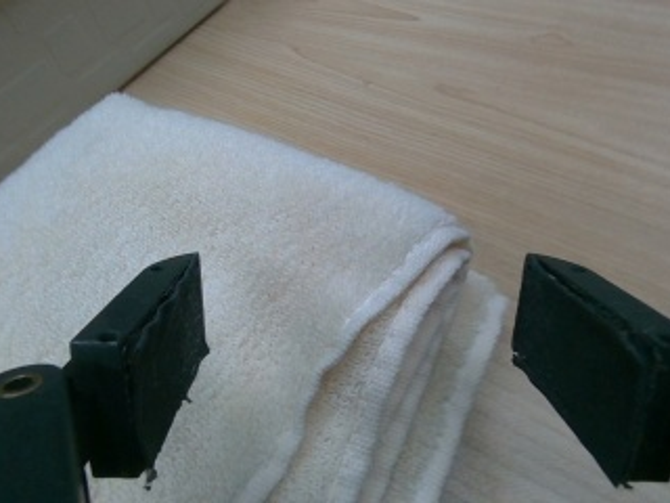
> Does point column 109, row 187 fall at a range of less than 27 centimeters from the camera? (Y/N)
Y
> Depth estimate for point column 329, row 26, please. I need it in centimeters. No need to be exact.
27 centimeters, roughly.
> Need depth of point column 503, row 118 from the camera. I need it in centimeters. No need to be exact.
Roughly 21 centimeters from the viewpoint.
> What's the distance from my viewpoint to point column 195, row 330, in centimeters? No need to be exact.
About 9 centimeters.
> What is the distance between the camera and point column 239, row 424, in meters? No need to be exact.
It's 0.11 meters away.
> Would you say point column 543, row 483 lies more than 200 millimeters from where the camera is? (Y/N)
N
